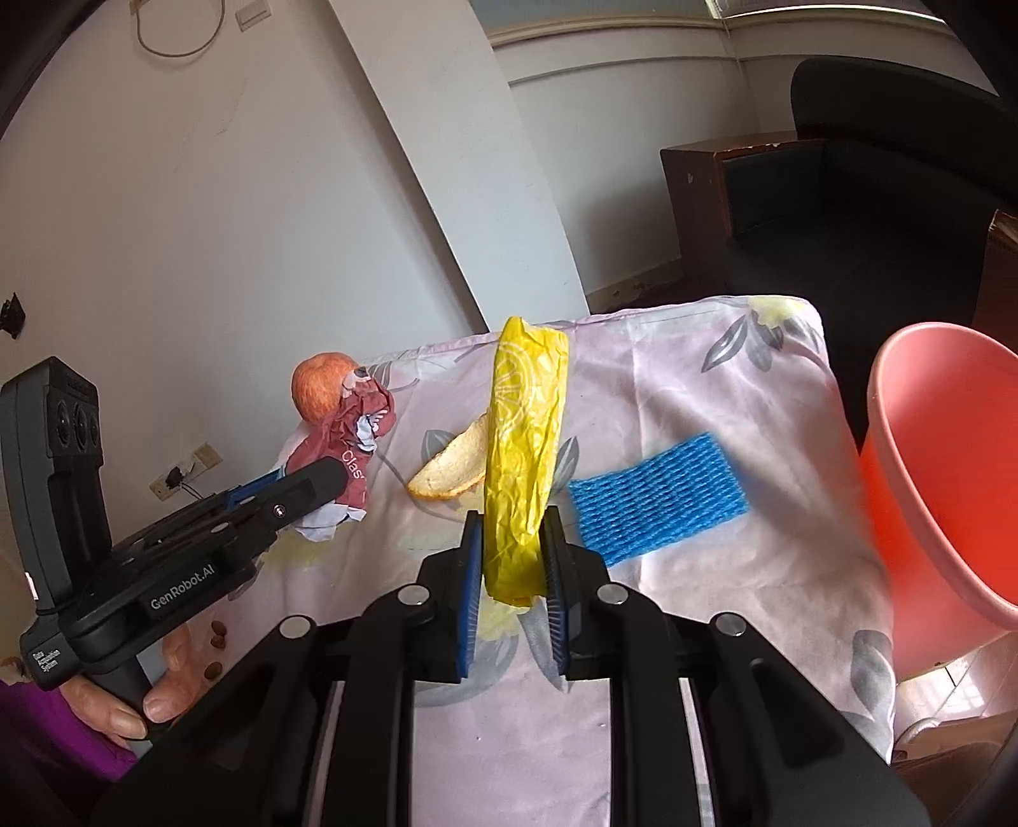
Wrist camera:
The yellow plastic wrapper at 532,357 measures 0.020 m across.
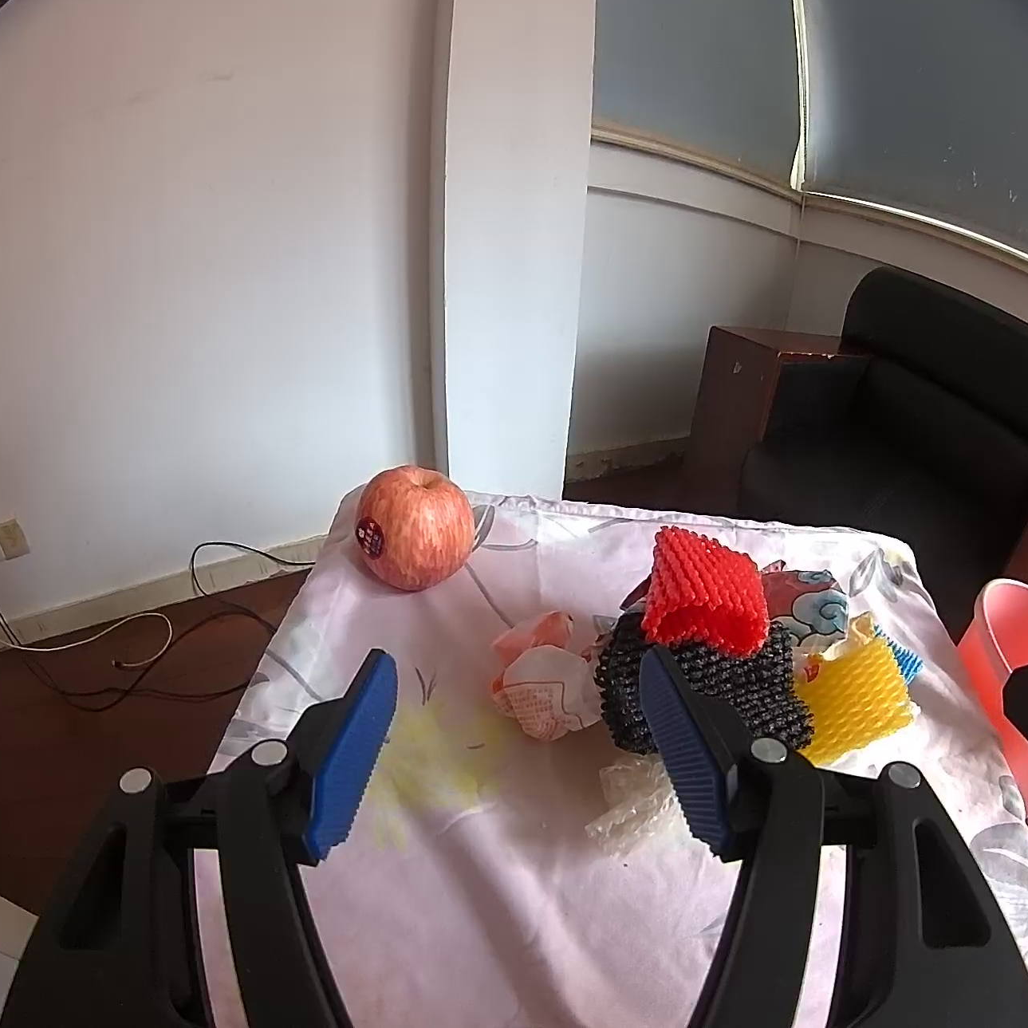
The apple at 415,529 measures 0.078 m across.
